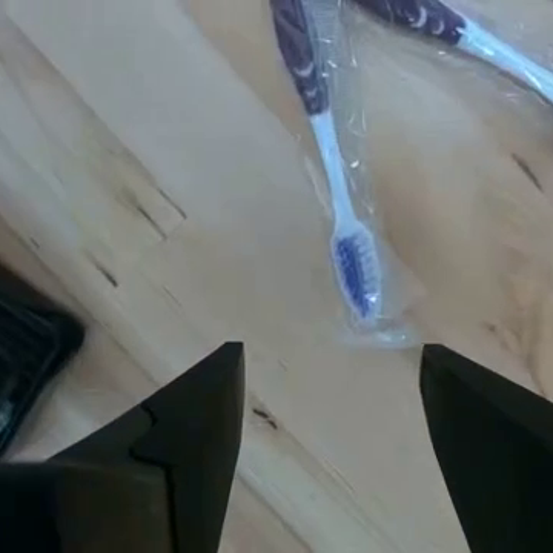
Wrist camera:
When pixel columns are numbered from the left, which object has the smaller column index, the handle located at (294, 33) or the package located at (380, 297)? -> the handle
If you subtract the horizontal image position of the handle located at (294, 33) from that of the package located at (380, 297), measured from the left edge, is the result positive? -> yes
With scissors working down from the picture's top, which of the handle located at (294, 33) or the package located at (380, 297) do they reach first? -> the handle
